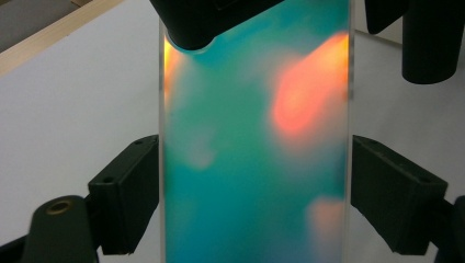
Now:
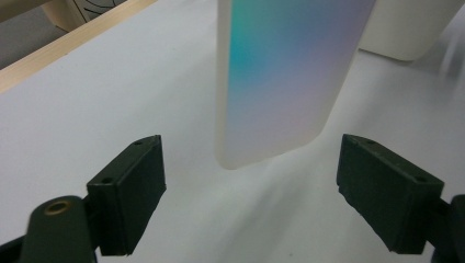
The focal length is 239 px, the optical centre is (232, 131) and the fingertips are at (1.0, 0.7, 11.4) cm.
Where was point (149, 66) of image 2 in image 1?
[149, 50]
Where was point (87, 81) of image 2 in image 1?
[86, 64]
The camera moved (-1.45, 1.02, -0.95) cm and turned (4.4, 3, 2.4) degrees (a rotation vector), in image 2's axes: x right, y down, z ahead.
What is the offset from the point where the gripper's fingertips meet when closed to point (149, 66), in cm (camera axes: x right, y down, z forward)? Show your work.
Match in image 1: (149, 50)
Lens distortion: small
With the camera's turn undone = (149, 50) rotated by (-4.4, -3, -2.4) degrees = (134, 72)
Shift in x = 134 − 149 = -15 px
Pixels from centre = 134 − 232 = -98 px
Depth = (focal length × move right − pixels from centre × move ahead) / shift = (239 × (-1.45) − (-98) × (-0.95)) / (-15) = (-346.55 − 93.1) / (-15) = -439.65 / (-15) = 29.3 cm
Right of the camera = (x − centre x) × depth / focal length = (149 − 232) × 29.3 / 239 = -10.2 cm
Down from the camera = (y − centre y) × depth / focal length = (66 − 131) × 29.3 / 239 = -8.0 cm
Offset = (right, down, depth) − fingertips = (-10.2, -8.0, 29.3) − (1.0, 0.7, 11.4) = (-11.2, -8.7, 17.9) cm
Between the fingers? no
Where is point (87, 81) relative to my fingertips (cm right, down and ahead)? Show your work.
Match in image 1: (86, 64)
Lens distortion: small
With the camera's turn undone = (86, 64) rotated by (-4.4, -3, -2.4) degrees = (69, 88)
Shift in x = 69 − 87 = -18 px
Pixels from centre = 69 − 232 = -163 px
Depth = (focal length × move right − pixels from centre × move ahead) / shift = (239 × (-1.45) − (-163) × (-0.95)) / (-18) = (-346.55 − 154.85) / (-18) = -501.4 / (-18) = 27.9 cm
Right of the camera ≈ -17.2 cm
Down from the camera ≈ -5.9 cm
Offset = (right, down, depth) − fingertips = (-17.2, -5.9, 27.9) − (1.0, 0.7, 11.4) = (-18.2, -6.6, 16.5) cm
Between the fingers? no
